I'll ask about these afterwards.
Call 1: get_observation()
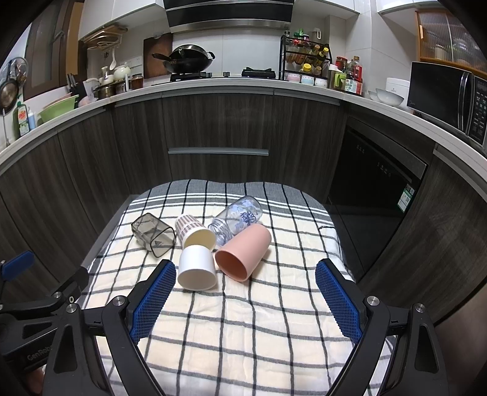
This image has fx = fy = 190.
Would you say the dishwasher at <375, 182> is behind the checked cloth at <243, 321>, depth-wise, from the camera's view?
yes

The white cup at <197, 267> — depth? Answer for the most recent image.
around 280 mm

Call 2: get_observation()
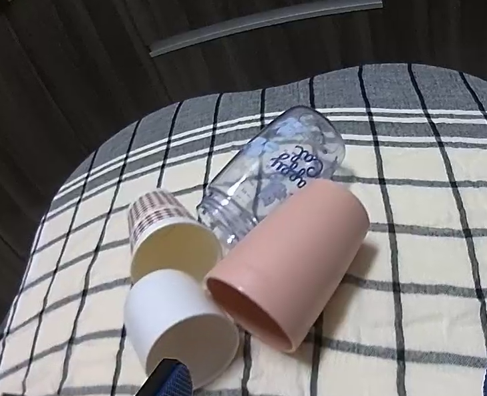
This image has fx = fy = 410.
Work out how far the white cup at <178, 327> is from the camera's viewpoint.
around 233 mm

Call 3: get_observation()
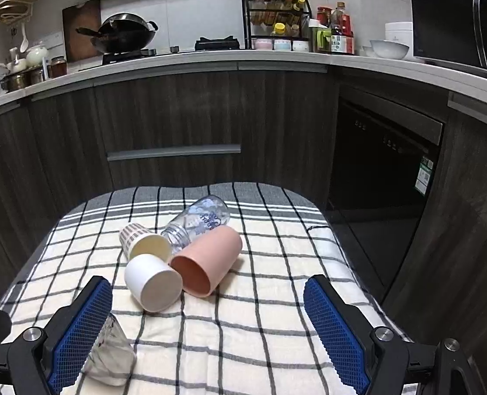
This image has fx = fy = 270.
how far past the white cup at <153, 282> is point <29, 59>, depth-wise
around 759 mm

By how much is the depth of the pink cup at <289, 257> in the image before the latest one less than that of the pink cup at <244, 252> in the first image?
70 mm

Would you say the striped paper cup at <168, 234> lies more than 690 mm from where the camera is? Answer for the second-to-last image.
no

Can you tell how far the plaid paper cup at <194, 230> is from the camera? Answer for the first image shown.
around 347 mm

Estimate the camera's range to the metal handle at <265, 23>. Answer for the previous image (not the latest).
around 913 mm

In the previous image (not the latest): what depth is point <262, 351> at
around 270 mm

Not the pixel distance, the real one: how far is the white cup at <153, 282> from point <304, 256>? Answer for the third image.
around 252 mm

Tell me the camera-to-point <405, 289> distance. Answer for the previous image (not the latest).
around 262 mm

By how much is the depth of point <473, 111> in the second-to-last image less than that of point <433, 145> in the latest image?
108 mm

